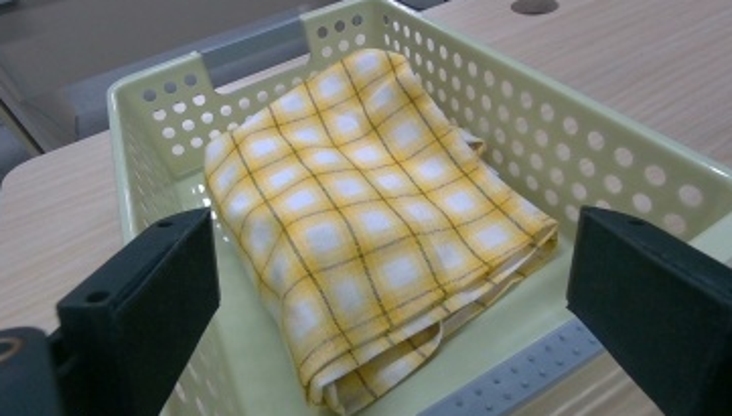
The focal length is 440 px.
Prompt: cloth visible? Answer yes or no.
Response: Yes.

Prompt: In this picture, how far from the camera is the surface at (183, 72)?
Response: 0.303 meters.

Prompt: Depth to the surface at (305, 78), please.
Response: 0.347 meters.

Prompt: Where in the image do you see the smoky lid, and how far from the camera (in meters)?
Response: I can't find the smoky lid in this picture.

